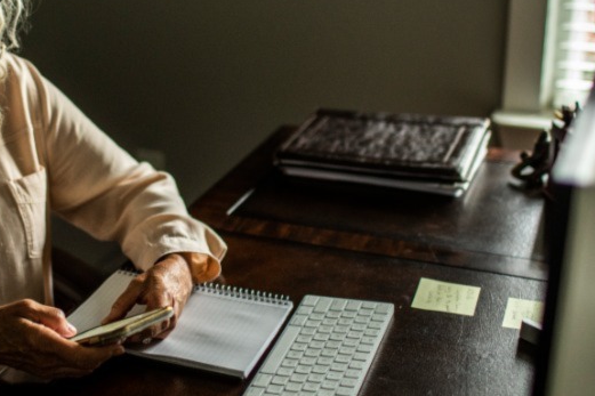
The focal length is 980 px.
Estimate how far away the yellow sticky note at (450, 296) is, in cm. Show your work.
Opposite edges: (414, 292), (477, 302)
Physical span ≈ 9.0 cm
Apparent span = √((477 − 414)² + (302 − 292)²) = 64 px
Distance = focal length × physical span / apparent span = 980 × 9.0 / 64 = 137.8 cm
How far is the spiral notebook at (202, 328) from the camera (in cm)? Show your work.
Opposite edges: (83, 301), (274, 340)
Physical span ≈ 26.4 cm
Apparent span = √((274 − 83)² + (340 − 301)²) = 195 px
Distance = focal length × physical span / apparent span = 980 × 26.4 / 195 = 132.7 cm
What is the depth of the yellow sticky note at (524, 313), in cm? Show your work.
Opposite edges: (503, 313), (542, 313)
Physical span ≈ 5.3 cm
Apparent span = 542 − 503 = 39 px
Distance = focal length × physical span / apparent span = 980 × 5.3 / 39 = 133.2 cm
